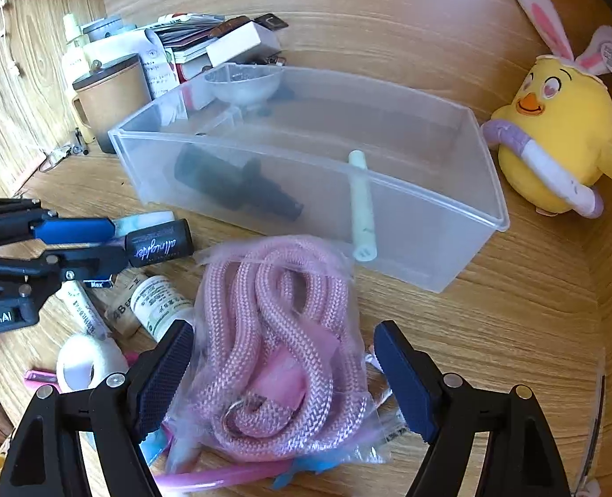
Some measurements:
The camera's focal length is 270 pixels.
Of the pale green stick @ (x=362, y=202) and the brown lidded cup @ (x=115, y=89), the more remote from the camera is the brown lidded cup.
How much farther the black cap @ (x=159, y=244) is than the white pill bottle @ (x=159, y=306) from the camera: 3.4 cm.
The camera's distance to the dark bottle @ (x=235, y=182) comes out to 15.5 cm.
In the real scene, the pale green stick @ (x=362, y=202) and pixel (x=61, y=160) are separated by 44.6 cm, point to point.
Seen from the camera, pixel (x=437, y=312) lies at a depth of 15.6 cm.
